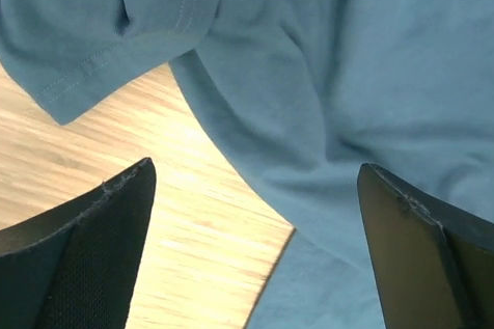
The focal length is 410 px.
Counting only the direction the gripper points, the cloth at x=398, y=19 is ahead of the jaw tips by 110mm.
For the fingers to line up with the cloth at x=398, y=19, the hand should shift 78mm right.
